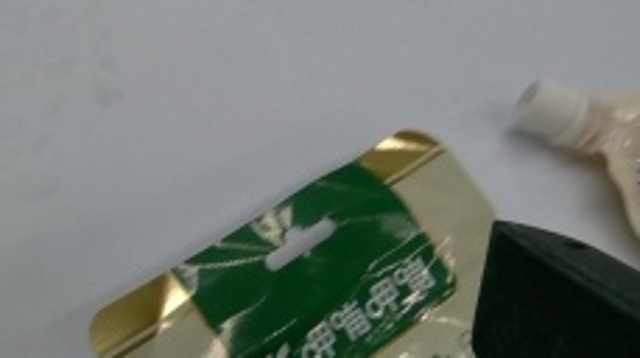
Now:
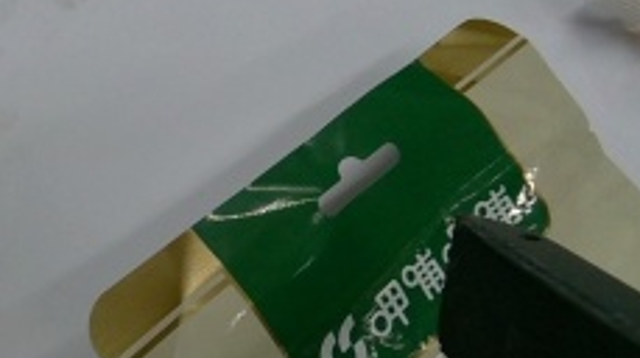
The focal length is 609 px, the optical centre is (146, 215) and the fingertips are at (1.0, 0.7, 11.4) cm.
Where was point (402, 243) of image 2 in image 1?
[334, 294]
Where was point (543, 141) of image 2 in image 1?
[455, 226]
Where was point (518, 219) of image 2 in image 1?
[430, 283]
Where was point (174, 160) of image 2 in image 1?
[173, 226]
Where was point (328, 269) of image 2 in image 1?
[272, 309]
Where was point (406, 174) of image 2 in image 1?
[338, 243]
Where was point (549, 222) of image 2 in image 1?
[454, 288]
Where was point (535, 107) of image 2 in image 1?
[450, 200]
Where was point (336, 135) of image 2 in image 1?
[285, 211]
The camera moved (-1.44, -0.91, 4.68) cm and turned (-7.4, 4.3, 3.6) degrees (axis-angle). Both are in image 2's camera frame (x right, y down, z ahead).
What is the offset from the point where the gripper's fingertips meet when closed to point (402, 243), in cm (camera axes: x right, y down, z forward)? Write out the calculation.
In image 1: (334, 294)
Lens distortion: small
With the camera's turn undone = (334, 294) rotated by (7.4, -4.3, -3.6) degrees = (286, 204)
Parallax in x = 286 - 402 = -116 px
Pixels from centre = 286 - 146 = 140 px
Depth = (focal length × move right - pixels from centre × move ahead) / parallax = (609 × (-1.44) - 140 × 4.68) / (-116) = (-876.96 - 655.2) / (-116) = -1532.16 / (-116) = 13.2 cm
Right of the camera = (x - centre x) × depth / focal length = (402 - 146) × 13.2 / 609 = 5.5 cm
Down from the camera = (y - centre y) × depth / focal length = (243 - 215) × 13.2 / 609 = 0.6 cm
From the fingertips = (right, down, depth) - fingertips = (5.5, 0.6, 13.2) - (1.0, 0.7, 11.4) = (4.5, -0.1, 1.8) cm
Between the fingers? no
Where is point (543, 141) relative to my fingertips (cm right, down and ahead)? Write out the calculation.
In image 1: (455, 226)
Lens distortion: small
With the camera's turn undone = (455, 226) rotated by (7.4, -4.3, -3.6) degrees = (399, 130)
Parallax in x = 399 - 543 = -144 px
Pixels from centre = 399 - 146 = 253 px
Depth = (focal length × move right - pixels from centre × move ahead) / parallax = (609 × (-1.44) - 253 × 4.68) / (-144) = (-876.96 - 1184.04) / (-144) = -2061 / (-144) = 14.3 cm
Right of the camera = (x - centre x) × depth / focal length = (543 - 146) × 14.3 / 609 = 9.3 cm
Down from the camera = (y - centre y) × depth / focal length = (141 - 215) × 14.3 / 609 = -1.7 cm
From the fingertips = (right, down, depth) - fingertips = (9.3, -1.7, 14.3) - (1.0, 0.7, 11.4) = (8.3, -2.4, 2.9) cm
Between the fingers? no
